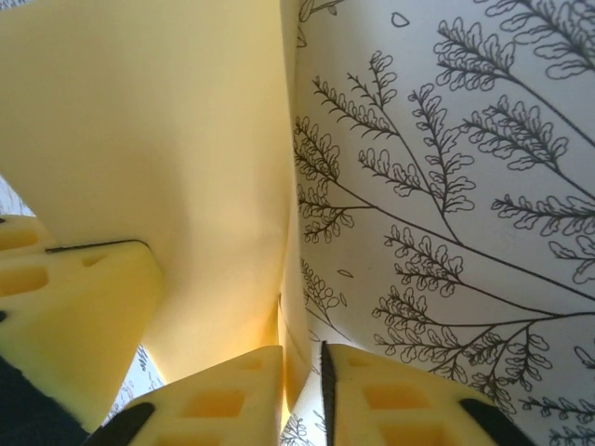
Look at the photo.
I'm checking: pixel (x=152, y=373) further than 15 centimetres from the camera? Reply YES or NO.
YES.
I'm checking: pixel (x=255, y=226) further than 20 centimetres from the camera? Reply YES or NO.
NO.
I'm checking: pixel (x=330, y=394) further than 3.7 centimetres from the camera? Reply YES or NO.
YES.
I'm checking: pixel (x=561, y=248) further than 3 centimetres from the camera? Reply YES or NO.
YES.
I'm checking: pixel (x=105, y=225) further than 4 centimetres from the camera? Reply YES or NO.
YES.
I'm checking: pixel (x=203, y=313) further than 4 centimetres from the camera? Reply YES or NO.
YES.
